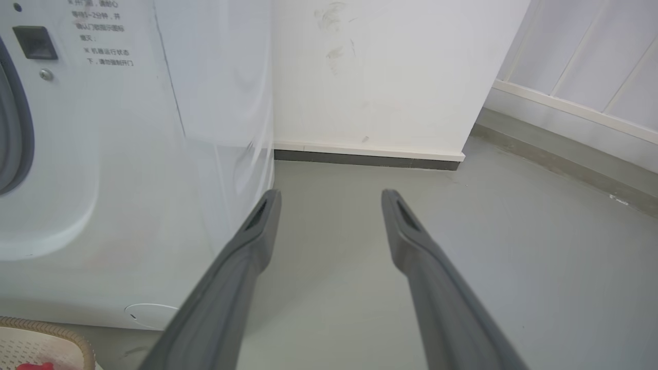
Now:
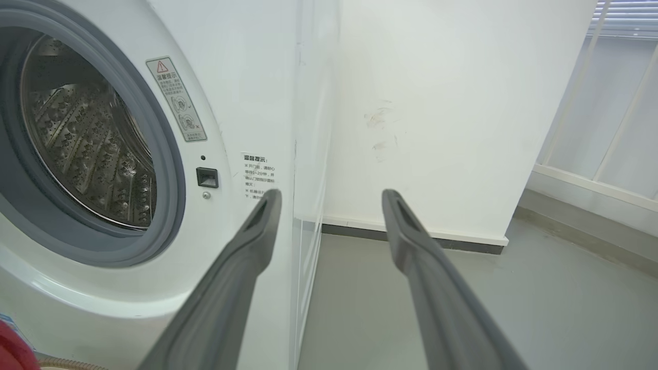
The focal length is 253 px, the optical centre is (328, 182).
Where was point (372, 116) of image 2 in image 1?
[322, 13]
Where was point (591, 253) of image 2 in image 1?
[539, 166]
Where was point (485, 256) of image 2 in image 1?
[442, 173]
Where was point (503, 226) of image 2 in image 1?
[460, 143]
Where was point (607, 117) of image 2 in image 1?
[572, 27]
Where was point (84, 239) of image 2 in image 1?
out of view
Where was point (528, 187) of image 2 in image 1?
[486, 106]
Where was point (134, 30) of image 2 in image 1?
out of view
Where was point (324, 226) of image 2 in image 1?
[276, 152]
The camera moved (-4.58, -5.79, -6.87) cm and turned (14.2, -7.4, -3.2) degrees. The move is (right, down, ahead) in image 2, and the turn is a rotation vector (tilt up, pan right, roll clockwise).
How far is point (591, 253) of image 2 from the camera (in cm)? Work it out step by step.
Same point in image 1: (539, 166)
Lens distortion: too large to triangulate
Depth by eye ≈ 97.7 cm
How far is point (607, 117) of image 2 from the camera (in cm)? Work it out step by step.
Same point in image 1: (572, 27)
Lens distortion: too large to triangulate
Depth by eye ≈ 109.5 cm
